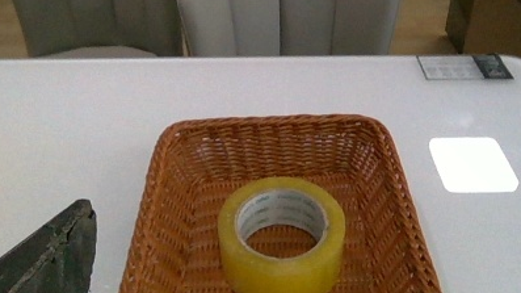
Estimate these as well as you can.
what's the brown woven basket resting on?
the basket is on a white table.
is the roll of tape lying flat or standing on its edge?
lying flat
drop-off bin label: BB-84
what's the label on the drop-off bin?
BB-84
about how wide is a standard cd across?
a standard cd is about 12 centimetres across.
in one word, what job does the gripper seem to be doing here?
picking
How far forward is the tape near (280, 243), measured from the fingertips along where the gripper points?
0.288 m
